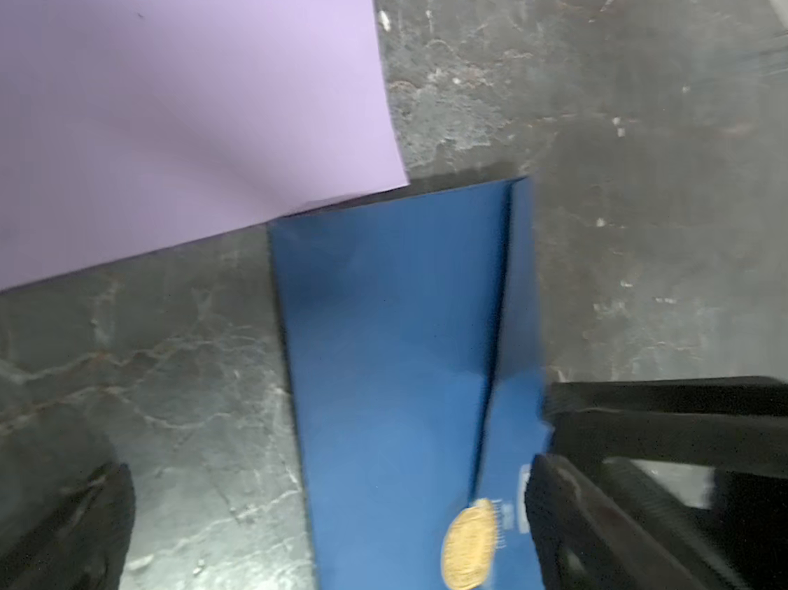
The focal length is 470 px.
Question: From the end effector's own viewpoint, up or down to point at the purple sheet located at (22, 54)?
Answer: up

Question: The purple sheet located at (22, 54): how far in front of the fingers, along the direction the hand points? No need to be exact.
Answer: roughly 31 mm

Question: What's the approach distance from the fingertips to the round gold sticker located at (470, 537)? No need to be exact.
Answer: roughly 37 mm

Question: Up or down, and how much, to bring the fingers in line with the round gold sticker located at (470, 537) in the wrist camera picture? No need to be exact.
Answer: 75 mm down

Question: The round gold sticker located at (470, 537) sideways from the fingers: how far? No need to be exact.
Answer: 48 mm right

